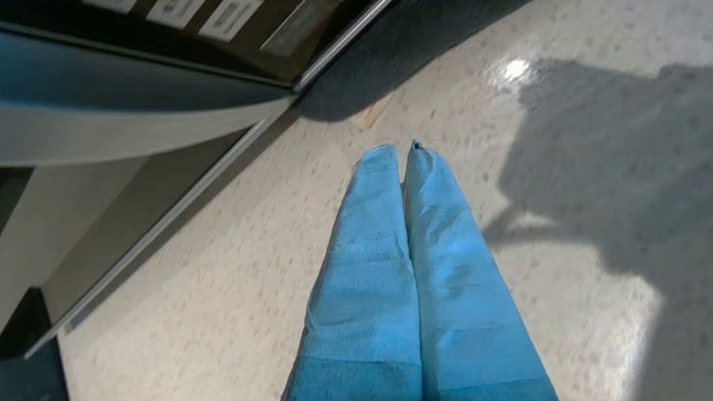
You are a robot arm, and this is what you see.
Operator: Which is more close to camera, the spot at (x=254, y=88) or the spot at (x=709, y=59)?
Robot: the spot at (x=709, y=59)
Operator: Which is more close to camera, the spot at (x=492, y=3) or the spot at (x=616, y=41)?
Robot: the spot at (x=616, y=41)
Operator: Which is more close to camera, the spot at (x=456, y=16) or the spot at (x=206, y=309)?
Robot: the spot at (x=456, y=16)
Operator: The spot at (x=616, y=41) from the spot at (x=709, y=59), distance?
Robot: Roughly 2.8 centimeters.
